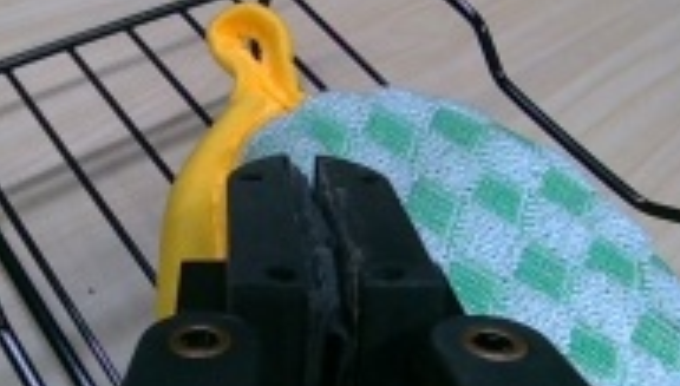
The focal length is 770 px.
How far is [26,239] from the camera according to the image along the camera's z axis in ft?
0.625

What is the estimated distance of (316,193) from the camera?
0.381 ft

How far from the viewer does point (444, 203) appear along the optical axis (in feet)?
0.500

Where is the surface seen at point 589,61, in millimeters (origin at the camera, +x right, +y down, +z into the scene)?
(92, -49, 301)

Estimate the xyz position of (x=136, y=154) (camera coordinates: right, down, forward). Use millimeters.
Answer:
(-61, -12, 222)

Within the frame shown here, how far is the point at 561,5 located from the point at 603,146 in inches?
2.96

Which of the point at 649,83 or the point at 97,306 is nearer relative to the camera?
the point at 97,306

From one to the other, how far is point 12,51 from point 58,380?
11.5cm

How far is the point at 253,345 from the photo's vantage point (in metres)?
0.071

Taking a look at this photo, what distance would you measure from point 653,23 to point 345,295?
0.927 feet

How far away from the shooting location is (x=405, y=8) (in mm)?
295

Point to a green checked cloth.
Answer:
[529,242]

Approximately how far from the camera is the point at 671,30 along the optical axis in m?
0.327

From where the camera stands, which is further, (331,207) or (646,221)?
(646,221)

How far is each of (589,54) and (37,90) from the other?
7.97 inches

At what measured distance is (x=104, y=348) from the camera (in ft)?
0.600

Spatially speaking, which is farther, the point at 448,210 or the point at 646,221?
the point at 646,221

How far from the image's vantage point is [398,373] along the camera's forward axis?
8.3cm
